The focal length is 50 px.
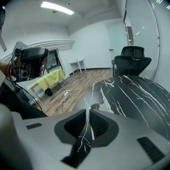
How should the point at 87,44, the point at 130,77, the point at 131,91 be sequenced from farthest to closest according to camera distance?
the point at 87,44
the point at 130,77
the point at 131,91

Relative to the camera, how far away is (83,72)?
2.936 metres

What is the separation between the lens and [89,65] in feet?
9.853

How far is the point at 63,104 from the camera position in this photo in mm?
1263

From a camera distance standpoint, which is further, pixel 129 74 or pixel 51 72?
pixel 51 72

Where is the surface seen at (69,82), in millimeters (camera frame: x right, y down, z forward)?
(-729, -99, 2254)

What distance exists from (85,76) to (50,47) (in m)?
2.295

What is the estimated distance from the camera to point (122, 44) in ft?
4.821

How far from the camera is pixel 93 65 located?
112.92 inches

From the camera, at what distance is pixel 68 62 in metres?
2.932

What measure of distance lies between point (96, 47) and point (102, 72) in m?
1.346

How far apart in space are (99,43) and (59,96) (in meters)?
2.944

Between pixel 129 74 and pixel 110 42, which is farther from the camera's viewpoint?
pixel 110 42

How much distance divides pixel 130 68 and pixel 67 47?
349.1 cm

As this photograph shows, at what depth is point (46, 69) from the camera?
7.439ft

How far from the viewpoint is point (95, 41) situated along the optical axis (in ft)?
6.607

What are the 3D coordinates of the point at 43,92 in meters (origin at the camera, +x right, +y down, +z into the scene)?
(-1.918, 0.330, 1.901)
